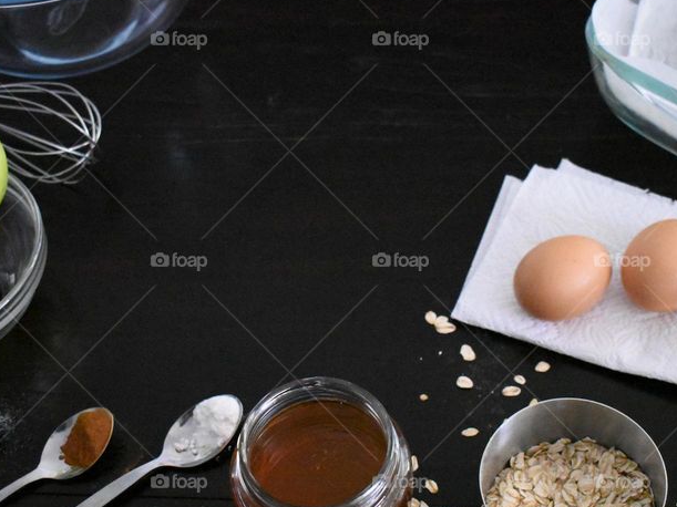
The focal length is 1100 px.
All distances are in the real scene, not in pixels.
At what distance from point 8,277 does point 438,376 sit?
1.36 ft

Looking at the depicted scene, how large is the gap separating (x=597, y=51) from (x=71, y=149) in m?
0.51

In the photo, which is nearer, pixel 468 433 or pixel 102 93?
pixel 468 433

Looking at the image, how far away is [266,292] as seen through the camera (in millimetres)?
1015

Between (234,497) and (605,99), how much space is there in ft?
1.80

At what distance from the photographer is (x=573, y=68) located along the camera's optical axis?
1143mm

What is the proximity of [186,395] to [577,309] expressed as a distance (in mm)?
349

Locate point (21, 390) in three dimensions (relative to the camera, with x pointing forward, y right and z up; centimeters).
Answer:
(97, -28, -12)

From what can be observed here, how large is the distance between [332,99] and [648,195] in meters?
0.34

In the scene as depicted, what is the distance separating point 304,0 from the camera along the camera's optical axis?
123 centimetres

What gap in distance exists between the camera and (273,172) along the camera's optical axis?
3.60ft

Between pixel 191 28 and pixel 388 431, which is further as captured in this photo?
pixel 191 28

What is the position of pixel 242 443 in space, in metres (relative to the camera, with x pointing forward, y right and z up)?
(0.78, -0.07, -0.14)

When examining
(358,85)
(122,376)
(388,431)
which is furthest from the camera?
(358,85)

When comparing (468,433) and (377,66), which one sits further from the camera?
(377,66)

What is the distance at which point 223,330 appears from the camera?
3.26 ft

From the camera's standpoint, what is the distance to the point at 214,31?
47.7 inches

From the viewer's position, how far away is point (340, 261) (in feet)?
3.38

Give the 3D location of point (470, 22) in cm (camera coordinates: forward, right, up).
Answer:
(120, 14, 25)

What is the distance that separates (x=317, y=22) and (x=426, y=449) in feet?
1.71

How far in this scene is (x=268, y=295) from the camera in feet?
3.33

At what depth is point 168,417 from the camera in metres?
0.94

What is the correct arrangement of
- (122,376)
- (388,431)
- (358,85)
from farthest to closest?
1. (358,85)
2. (122,376)
3. (388,431)
